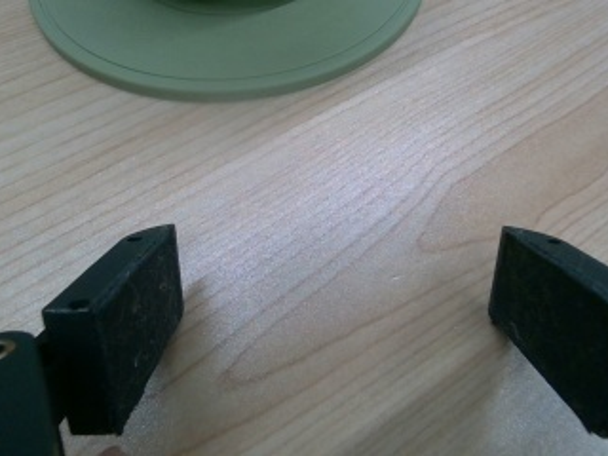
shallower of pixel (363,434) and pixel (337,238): pixel (363,434)
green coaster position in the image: (225,57)
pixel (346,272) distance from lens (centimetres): 10.7
